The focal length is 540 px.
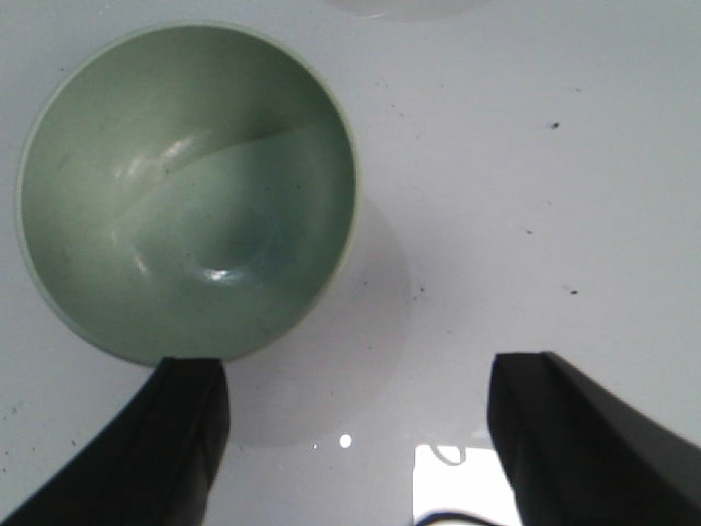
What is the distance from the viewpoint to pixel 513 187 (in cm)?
26.5

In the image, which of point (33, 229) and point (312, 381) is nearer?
point (33, 229)

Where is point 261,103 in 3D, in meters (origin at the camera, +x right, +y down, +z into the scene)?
(-0.039, -0.067, 0.245)

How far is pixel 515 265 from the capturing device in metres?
0.26

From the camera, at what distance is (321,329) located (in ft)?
0.85

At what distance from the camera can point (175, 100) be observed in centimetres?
24.6

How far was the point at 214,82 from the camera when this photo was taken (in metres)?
0.24

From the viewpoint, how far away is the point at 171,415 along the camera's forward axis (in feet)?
0.30

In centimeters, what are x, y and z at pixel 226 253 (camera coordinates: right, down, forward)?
(-5.9, 0.2, 26.5)

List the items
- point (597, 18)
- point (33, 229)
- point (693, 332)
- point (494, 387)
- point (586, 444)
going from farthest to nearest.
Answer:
point (597, 18) > point (693, 332) > point (33, 229) > point (494, 387) > point (586, 444)

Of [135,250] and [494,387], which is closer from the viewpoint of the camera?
[494,387]

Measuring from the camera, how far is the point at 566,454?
0.276ft

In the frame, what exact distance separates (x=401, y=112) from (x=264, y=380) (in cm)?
14.8

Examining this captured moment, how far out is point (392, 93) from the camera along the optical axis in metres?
0.27

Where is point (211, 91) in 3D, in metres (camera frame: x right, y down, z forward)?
(-0.061, -0.072, 0.245)

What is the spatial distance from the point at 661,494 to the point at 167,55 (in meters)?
0.23

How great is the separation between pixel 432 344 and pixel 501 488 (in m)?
0.07

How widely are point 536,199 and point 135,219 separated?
0.642 feet

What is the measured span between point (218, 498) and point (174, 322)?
3.29 inches

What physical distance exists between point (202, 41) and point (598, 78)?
19.1 centimetres

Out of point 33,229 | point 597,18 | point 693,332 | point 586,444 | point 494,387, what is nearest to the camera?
point 586,444

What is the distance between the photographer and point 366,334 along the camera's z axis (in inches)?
10.15
